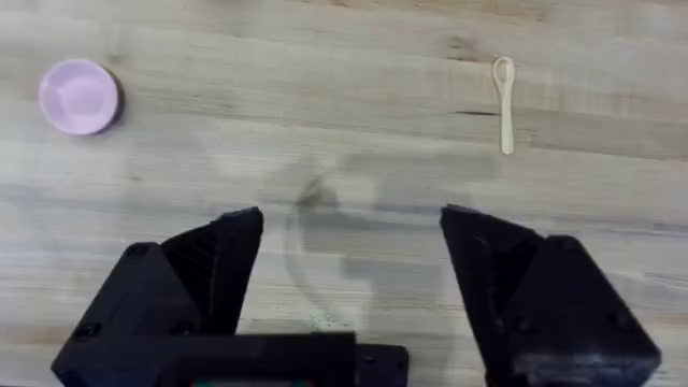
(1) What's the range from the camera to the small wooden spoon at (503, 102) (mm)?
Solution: Roughly 454 millimetres.
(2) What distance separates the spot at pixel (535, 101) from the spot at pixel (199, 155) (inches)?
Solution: approx 15.3 inches
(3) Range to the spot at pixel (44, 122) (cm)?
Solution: Maybe 42.0 centimetres.
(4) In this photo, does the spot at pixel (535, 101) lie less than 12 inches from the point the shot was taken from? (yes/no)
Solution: No
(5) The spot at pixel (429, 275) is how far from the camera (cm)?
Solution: I'd say 45.6 centimetres.
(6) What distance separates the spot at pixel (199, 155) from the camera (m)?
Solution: I'd say 0.433 metres.
